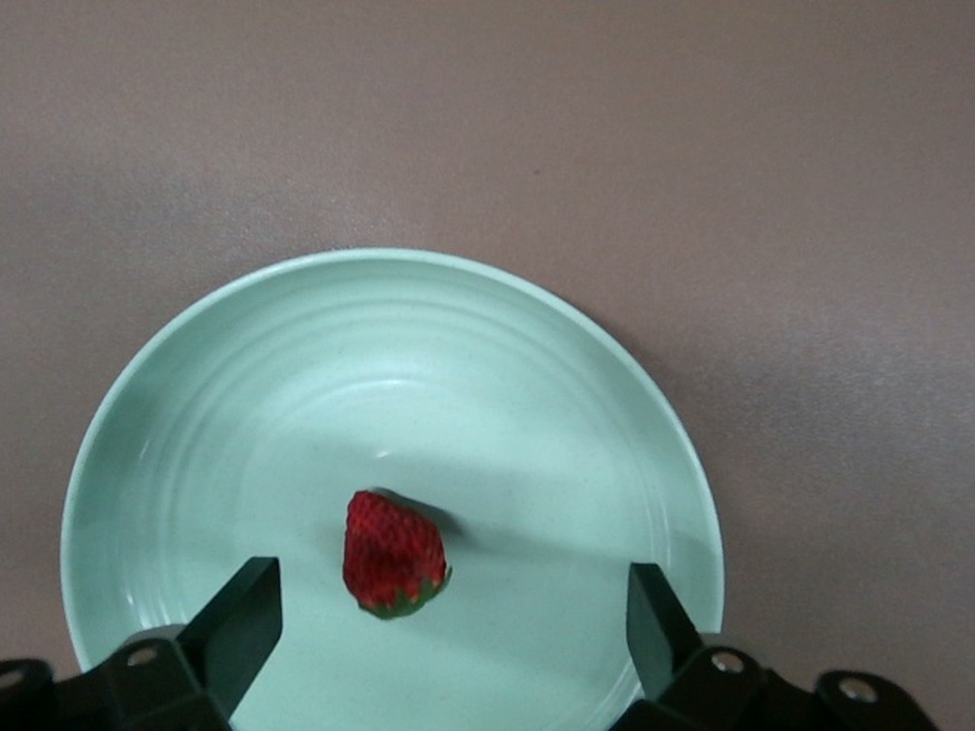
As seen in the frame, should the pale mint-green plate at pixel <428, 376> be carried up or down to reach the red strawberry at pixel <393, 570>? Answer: down
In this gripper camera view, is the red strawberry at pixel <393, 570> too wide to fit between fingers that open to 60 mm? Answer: no
